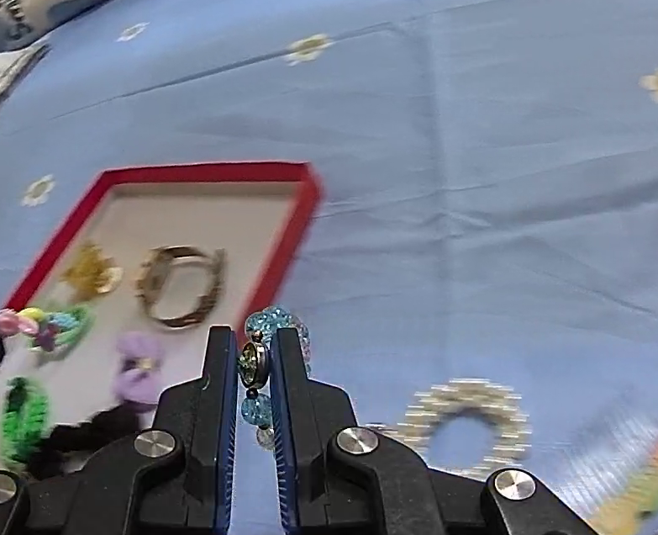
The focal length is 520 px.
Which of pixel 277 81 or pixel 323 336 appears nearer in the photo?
pixel 323 336

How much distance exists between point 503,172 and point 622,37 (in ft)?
0.58

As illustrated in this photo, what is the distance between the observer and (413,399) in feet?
0.80

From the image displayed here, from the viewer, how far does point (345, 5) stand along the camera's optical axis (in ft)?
1.61

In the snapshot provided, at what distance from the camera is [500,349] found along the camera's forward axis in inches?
9.62

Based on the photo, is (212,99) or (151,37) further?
(151,37)

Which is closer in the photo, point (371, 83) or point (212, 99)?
point (371, 83)

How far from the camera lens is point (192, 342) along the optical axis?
0.30 metres

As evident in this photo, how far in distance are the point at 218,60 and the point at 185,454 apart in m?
0.50

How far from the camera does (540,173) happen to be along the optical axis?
0.29 m

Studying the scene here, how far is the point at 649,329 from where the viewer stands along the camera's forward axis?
21.9 cm

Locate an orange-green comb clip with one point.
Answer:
(644, 481)

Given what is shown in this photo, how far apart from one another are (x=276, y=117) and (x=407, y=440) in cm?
29.0

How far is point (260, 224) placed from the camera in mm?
350

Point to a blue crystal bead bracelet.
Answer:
(258,380)

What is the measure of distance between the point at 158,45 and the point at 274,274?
44.4cm

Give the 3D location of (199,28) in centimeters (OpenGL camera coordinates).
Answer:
(-15.4, 29.4, -57.5)

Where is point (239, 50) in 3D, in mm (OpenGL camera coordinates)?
(-91, 229, -507)

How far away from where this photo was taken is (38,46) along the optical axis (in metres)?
0.76

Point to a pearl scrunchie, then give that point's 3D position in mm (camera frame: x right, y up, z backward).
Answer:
(468, 422), at (65, -71, -225)
